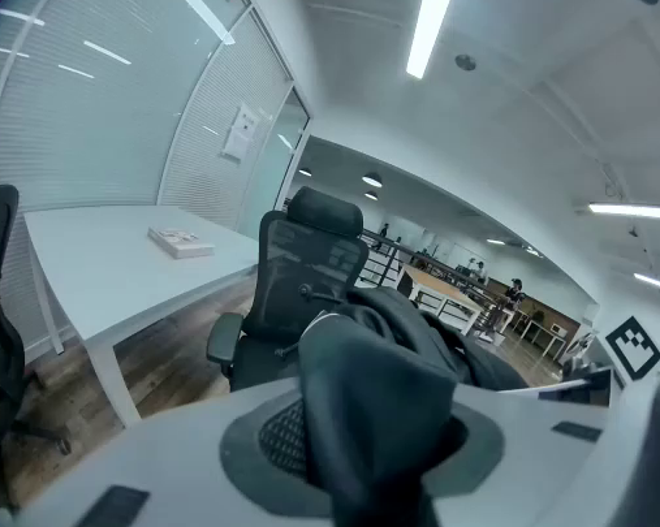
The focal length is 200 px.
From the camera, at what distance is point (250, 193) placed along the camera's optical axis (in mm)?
2236

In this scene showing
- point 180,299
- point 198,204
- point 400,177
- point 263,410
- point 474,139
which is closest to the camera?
point 263,410

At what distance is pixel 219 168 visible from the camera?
157.3 centimetres

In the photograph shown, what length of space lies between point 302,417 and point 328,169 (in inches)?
181.89

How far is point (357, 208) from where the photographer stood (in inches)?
36.19

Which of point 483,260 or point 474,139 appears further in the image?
point 483,260

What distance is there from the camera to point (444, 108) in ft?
7.593

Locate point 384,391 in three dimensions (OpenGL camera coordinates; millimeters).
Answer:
(23, -56, -73)

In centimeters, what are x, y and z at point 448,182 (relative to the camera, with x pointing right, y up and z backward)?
(180.0, 128.9, -260.7)

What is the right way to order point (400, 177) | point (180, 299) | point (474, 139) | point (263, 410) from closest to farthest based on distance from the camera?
point (263, 410)
point (180, 299)
point (474, 139)
point (400, 177)

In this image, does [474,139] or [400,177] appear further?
[400,177]

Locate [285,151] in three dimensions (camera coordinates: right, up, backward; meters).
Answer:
(-0.649, 1.578, -2.590)

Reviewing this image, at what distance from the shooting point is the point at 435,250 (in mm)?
4284

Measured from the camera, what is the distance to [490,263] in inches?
164.00

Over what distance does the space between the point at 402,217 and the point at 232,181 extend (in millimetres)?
3604

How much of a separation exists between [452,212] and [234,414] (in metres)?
5.040

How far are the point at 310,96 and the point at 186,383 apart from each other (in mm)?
3276

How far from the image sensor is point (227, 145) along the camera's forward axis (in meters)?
1.521

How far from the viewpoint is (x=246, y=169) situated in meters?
1.948

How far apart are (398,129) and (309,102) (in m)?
1.366

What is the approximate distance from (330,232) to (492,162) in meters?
3.324

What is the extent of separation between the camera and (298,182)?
4.351 m
